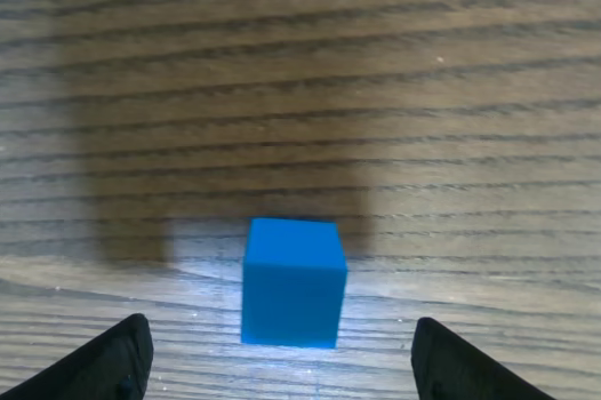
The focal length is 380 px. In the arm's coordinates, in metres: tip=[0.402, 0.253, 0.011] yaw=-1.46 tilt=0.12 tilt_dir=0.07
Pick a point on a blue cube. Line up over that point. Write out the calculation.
Blue cube: at (293, 298)
Where the gripper would land: (282, 324)
Gap right in the picture ≈ 0.002 m
Gap up in the picture ≈ 0.010 m
Picture right, in the arm's axes = (cos(yaw), sin(yaw)) = (cos(-1.46), sin(-1.46)) = (0.111, -0.994)
Picture up, in the arm's axes = (-sin(yaw), cos(yaw)) = (0.994, 0.111)
Move = gap right × picture right + gap up × picture up = 0.002 × (0.111, -0.994) + 0.010 × (0.994, 0.111) = (0.010, -0.001) m
Target = tip + move = (0.402, 0.253) + (0.010, -0.001) = (0.412, 0.252) m
Length of the move = √(0.010² + (-0.001)²) = 0.010 m
Lined up to begin with (within 0.02 m)? 0.010 < 0.02, so yes
